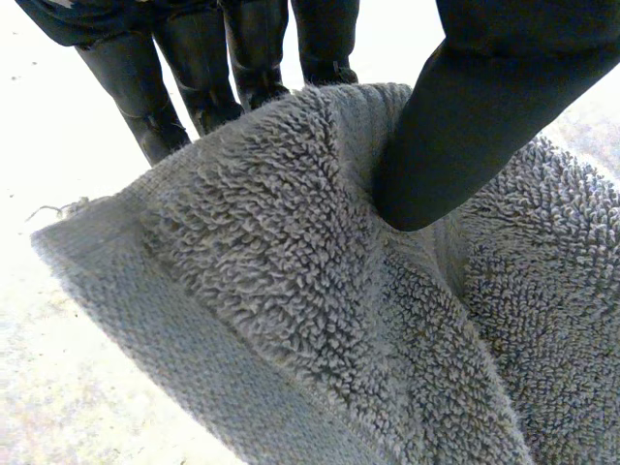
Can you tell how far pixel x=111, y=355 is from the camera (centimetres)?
58
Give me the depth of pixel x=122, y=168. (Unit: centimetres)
65
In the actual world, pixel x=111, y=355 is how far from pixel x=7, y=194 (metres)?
0.29
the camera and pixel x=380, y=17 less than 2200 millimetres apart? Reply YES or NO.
YES
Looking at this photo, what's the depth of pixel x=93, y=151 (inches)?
25
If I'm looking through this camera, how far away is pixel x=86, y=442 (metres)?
0.54
